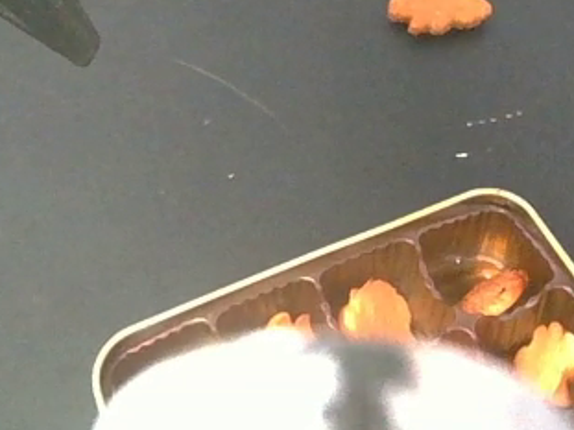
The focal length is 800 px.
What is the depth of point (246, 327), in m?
0.31
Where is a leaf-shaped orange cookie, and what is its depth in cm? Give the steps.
Location: (438, 10)
Endpoints: (388, 8), (491, 8)
Span in pixels = 491 - 388 = 103 px
Actual span ≈ 5.7 cm
Distance from the camera = focal length × actual span / span in pixels = 800 × 5.7 / 103 = 44.3 cm
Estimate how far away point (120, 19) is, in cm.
47.7
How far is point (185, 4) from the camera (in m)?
0.48
